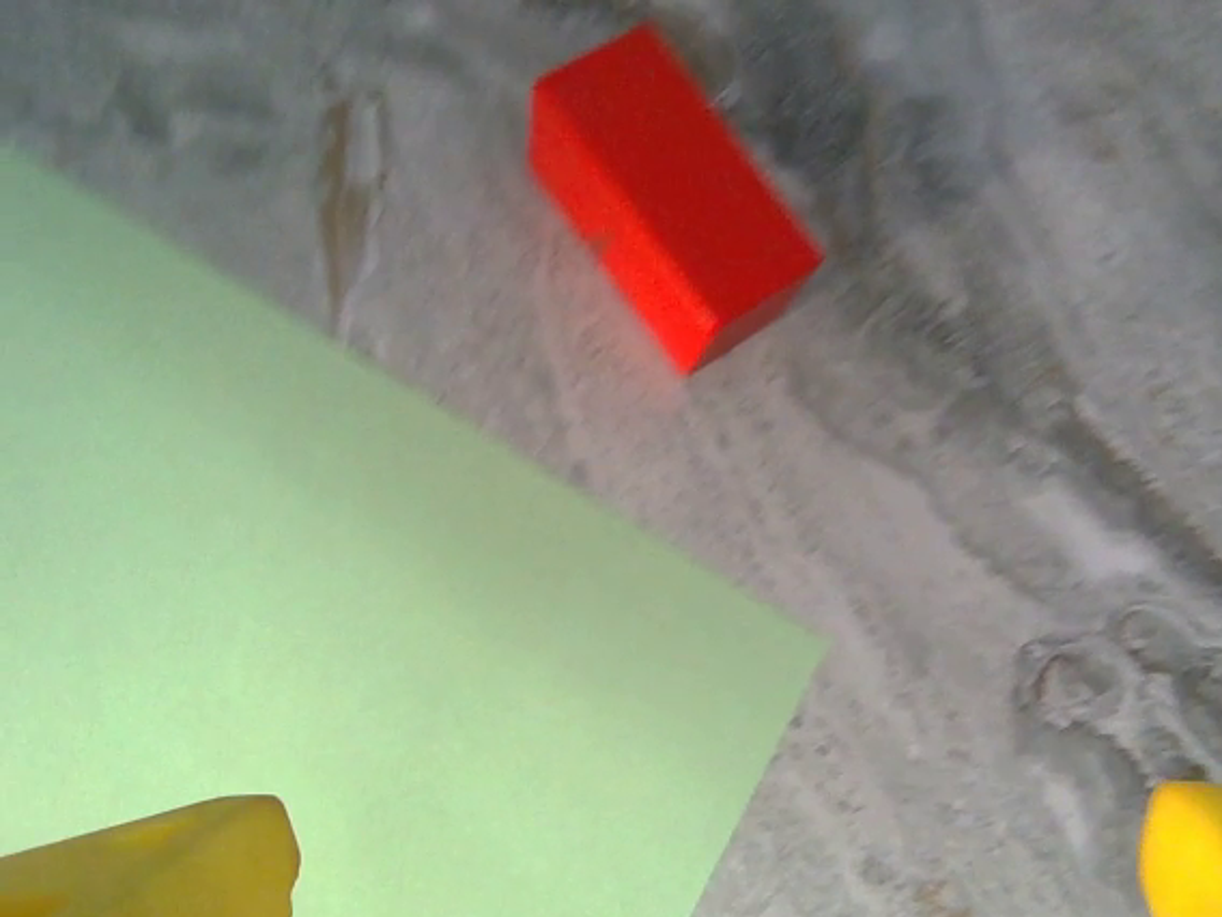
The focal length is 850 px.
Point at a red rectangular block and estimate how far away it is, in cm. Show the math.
Pixel: (672, 192)
Edge pixels: (590, 247), (736, 140)
Span in pixels = sqrt((736 - 590)^2 + (247 - 140)^2) = 181 px
True span: about 3.8 cm
Distance from the camera = focal length * true span / span in pixels = 850 * 3.8 / 181 = 17.8 cm
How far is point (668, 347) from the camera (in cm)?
18.6
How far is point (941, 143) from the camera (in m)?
0.216
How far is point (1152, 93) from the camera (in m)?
0.235
